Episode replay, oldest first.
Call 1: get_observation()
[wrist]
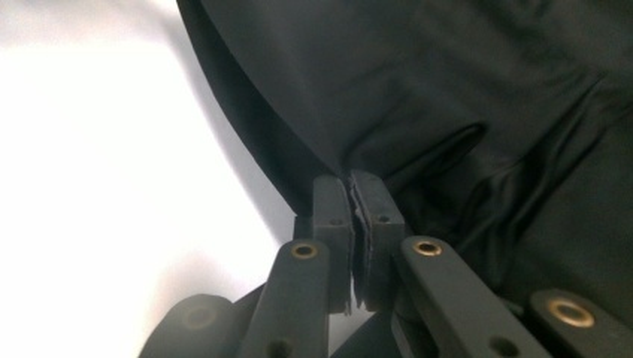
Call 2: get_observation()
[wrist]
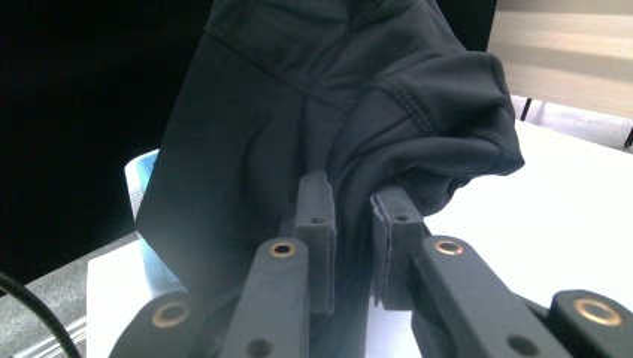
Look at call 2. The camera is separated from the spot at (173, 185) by 174mm.
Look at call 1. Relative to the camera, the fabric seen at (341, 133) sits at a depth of 163mm.
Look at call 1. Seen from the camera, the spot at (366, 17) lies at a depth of 211mm.
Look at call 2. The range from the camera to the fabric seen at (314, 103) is 140mm.
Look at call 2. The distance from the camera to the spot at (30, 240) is 1068mm.
